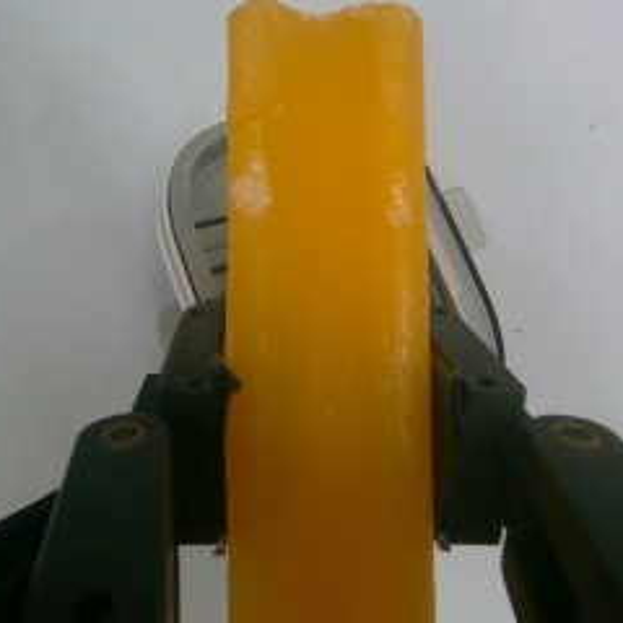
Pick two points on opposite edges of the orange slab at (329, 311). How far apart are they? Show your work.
Real span: about 3.0 cm
Opposite edges: (226, 313), (428, 310)
Apparent span = sqrt((428 - 226)^2 + (313 - 310)^2) = 202 px
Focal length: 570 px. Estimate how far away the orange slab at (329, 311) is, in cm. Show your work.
Distance = focal length * real span / apparent span = 570 * 3.0 / 202 = 8.5 cm
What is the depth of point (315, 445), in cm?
8.1
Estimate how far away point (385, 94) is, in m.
0.084
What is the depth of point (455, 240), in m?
0.164
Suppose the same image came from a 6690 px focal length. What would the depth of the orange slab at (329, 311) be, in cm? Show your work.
Distance = focal length * real span / apparent span = 6690 * 3.0 / 202 = 99.4 cm
